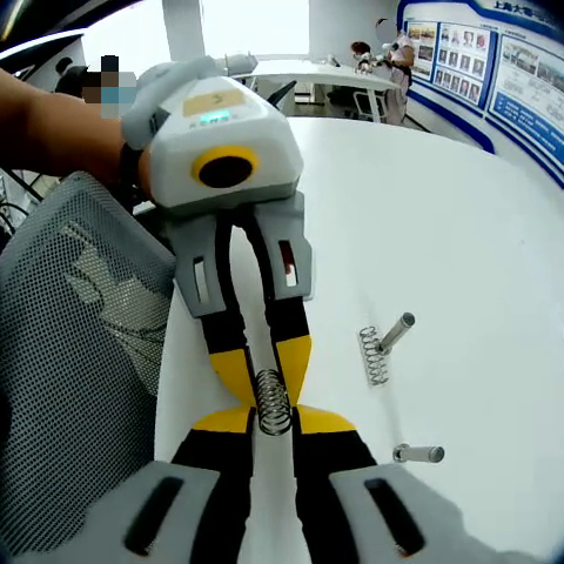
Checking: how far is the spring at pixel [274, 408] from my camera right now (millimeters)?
Approx. 120 mm
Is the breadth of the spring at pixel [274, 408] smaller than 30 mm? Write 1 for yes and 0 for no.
1
